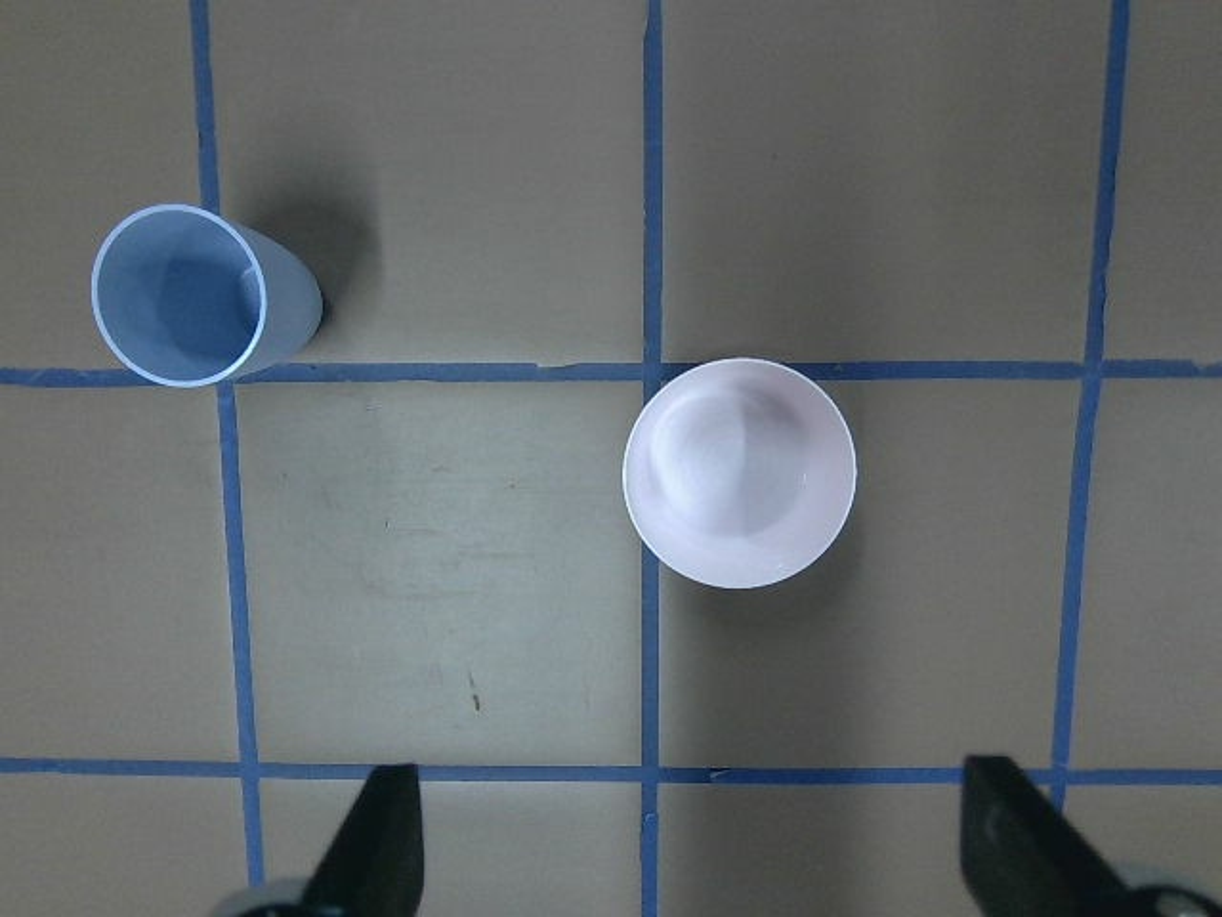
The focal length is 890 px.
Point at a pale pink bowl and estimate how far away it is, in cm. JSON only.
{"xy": [739, 472], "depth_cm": 49.0}
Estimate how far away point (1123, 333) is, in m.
0.476
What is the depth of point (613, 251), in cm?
47.7
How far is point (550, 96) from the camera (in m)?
0.465
